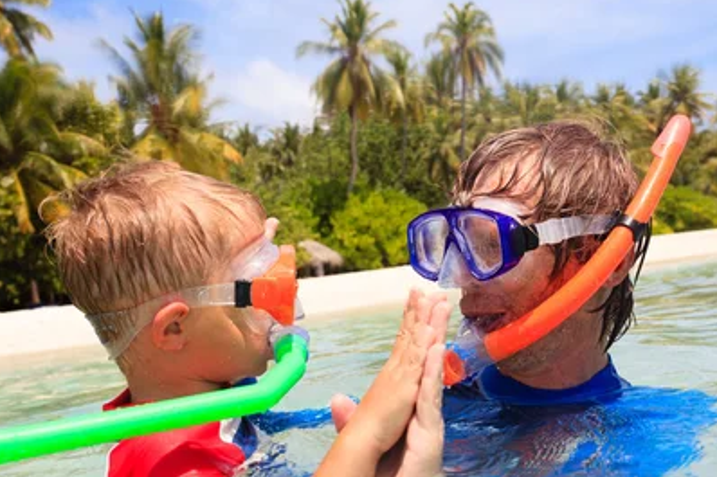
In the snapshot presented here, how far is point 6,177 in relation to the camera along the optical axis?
68.6ft

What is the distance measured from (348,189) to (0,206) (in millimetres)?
15377

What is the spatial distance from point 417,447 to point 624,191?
949mm

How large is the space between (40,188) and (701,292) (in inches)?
594

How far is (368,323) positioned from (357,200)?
19.9 meters

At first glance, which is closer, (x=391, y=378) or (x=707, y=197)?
(x=391, y=378)

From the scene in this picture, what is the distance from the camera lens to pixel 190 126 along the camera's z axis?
26751mm

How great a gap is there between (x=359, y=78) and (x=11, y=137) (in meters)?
16.8

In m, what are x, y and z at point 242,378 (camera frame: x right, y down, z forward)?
(-0.28, 0.34, 2.40)

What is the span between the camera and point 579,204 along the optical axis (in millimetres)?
2408

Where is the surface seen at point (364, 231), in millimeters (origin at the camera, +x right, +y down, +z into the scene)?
(194, -224, 29451)

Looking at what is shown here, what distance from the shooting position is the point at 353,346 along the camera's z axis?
801 centimetres

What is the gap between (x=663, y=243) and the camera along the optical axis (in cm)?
2729

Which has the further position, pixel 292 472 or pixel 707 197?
pixel 707 197

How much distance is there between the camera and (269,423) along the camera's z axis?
121 inches

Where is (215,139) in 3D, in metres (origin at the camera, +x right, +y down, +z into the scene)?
(-3.95, -2.73, 26.64)

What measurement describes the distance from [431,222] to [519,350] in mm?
389

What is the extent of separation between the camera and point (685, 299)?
9.86 metres

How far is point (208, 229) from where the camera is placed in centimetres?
230

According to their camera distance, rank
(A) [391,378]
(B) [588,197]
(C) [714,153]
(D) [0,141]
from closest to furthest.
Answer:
(A) [391,378] → (B) [588,197] → (D) [0,141] → (C) [714,153]

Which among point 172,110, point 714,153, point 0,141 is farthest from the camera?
point 714,153

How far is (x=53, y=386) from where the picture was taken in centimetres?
707

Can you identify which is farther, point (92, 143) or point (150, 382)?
point (92, 143)
